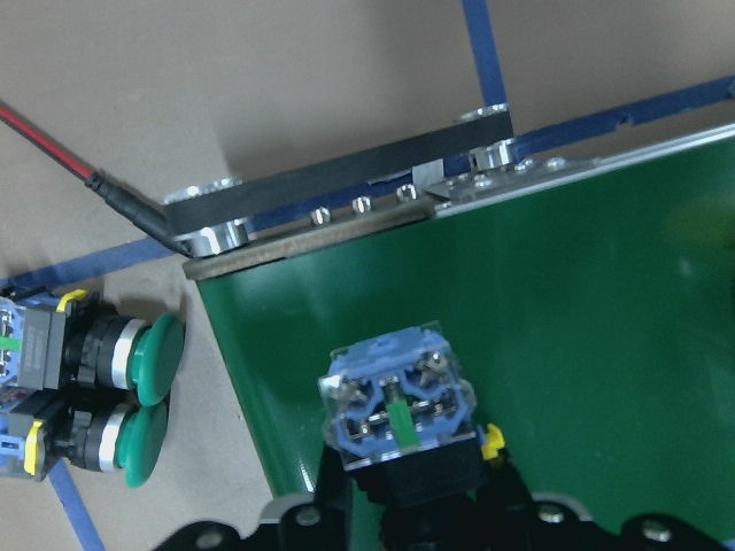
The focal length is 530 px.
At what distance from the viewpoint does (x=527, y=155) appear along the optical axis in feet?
0.768

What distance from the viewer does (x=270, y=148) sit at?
0.226 meters

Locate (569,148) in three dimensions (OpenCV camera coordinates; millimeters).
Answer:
(87, -56, 235)

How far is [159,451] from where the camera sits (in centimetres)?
23.9

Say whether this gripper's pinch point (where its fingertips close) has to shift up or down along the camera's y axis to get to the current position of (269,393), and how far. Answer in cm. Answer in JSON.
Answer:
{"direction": "up", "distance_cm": 2.0}

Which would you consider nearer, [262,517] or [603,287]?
[262,517]

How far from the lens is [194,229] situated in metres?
0.160

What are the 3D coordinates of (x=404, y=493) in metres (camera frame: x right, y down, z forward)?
(0.008, 0.054, 0.130)

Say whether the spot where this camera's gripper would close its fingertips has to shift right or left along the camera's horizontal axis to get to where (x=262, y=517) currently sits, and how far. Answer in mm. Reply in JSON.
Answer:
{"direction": "left", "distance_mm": 36}

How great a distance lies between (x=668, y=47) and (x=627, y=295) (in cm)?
12.6

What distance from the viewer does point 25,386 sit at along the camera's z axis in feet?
0.688

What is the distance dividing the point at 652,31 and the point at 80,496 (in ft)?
1.113

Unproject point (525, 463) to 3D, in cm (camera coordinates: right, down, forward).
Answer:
(5.4, 6.6, 18.6)

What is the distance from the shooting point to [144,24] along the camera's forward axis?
211 millimetres

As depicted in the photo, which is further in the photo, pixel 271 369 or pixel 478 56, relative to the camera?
pixel 478 56

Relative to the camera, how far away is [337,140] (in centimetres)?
22.7

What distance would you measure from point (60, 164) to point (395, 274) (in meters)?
0.154

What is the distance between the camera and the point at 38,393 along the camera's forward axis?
0.720 feet

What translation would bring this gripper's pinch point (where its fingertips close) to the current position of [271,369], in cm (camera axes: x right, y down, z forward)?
(-4.5, -2.8, 1.2)

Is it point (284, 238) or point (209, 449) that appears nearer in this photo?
point (284, 238)

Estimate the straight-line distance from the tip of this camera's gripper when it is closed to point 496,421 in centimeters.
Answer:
3.8

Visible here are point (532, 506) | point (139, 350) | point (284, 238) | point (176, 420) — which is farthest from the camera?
point (176, 420)

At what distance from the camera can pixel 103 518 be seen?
0.854 ft

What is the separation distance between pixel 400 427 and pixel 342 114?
0.471 ft

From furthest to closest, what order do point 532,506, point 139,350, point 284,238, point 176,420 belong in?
point 176,420
point 139,350
point 284,238
point 532,506

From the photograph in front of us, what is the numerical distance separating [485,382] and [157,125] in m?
0.166

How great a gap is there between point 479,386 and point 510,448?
0.026 m
